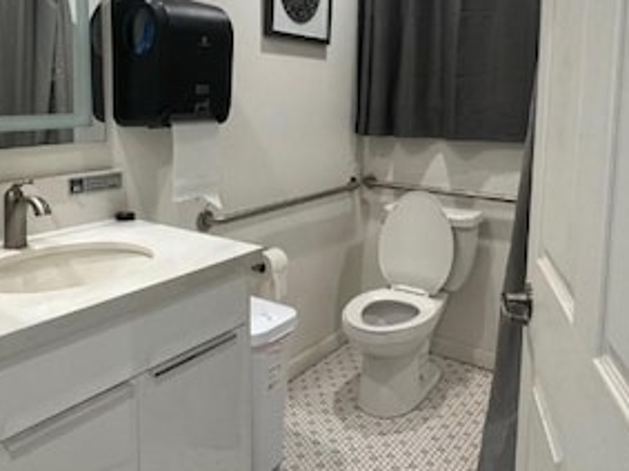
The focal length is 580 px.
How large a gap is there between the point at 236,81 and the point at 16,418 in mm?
1395

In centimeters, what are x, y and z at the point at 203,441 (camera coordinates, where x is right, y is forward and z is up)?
(-26, 139, -46)

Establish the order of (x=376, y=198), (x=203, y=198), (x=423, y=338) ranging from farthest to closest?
1. (x=376, y=198)
2. (x=423, y=338)
3. (x=203, y=198)

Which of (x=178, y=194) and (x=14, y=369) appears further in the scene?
(x=178, y=194)

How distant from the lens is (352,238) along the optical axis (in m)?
2.90

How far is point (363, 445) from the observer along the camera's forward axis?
2236 mm

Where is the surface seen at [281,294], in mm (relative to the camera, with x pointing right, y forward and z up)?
(-117, 1964, -180)

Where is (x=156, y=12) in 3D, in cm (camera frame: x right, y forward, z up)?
(-44, 151, 62)

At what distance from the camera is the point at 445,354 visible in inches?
114

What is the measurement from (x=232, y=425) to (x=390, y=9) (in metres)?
1.97

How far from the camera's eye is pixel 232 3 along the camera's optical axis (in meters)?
1.96

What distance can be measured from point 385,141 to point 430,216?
494 mm

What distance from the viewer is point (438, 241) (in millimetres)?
2534

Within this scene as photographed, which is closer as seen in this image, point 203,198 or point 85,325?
point 85,325

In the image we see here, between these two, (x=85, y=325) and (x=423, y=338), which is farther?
(x=423, y=338)

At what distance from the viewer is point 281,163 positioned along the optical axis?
2336mm

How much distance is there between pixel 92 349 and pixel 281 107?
4.76 feet

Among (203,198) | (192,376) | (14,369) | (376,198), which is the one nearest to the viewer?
(14,369)

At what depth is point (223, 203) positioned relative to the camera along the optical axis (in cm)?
208

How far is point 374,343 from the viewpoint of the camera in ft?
7.25

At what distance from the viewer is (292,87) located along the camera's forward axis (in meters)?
2.33

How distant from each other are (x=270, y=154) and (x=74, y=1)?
3.20ft

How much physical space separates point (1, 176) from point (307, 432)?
1.46 meters
